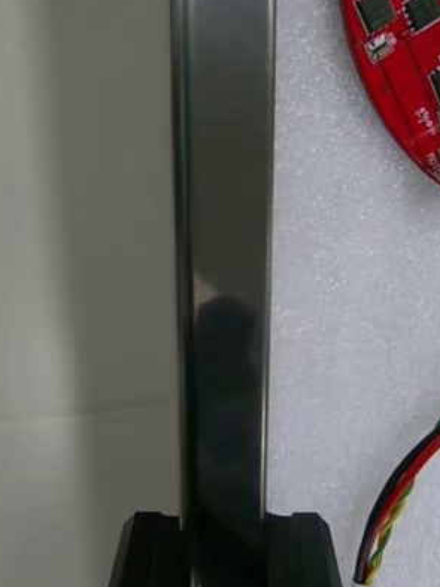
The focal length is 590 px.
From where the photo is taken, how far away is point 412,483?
0.529 ft

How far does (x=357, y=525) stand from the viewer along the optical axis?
0.166 metres

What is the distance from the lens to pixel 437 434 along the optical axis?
0.521 ft

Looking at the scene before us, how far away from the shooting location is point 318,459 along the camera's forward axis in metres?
0.153

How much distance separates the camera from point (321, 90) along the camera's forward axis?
11.4 cm

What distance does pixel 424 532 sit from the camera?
0.175 metres

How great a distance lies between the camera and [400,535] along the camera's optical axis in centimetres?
17.2

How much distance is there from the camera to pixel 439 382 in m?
0.154

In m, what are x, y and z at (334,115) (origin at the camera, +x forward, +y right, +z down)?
(0.117, 0.023, -0.036)

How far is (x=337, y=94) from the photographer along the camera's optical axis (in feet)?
0.378
